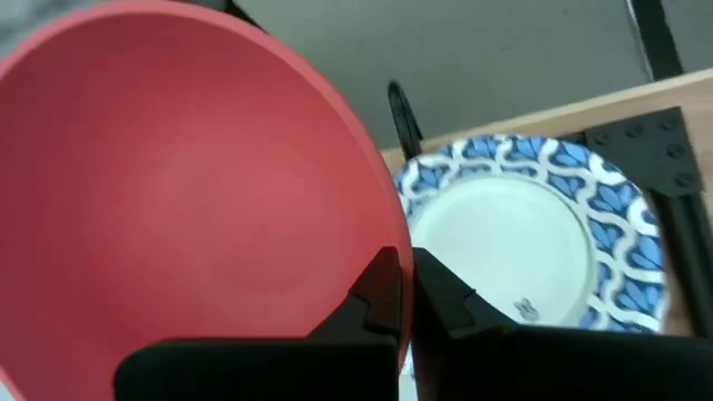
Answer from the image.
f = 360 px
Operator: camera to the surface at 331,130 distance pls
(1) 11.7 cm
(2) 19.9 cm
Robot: 1
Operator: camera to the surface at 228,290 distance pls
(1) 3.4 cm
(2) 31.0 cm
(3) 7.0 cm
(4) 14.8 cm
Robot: 4
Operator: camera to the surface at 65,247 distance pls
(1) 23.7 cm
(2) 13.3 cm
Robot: 2
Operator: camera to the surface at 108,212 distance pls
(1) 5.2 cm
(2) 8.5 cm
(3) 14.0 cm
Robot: 3
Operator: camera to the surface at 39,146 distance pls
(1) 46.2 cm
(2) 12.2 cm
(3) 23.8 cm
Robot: 2
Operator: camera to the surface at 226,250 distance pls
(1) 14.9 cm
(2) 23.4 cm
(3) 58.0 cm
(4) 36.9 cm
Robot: 1
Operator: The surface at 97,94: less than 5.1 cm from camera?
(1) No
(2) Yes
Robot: 1
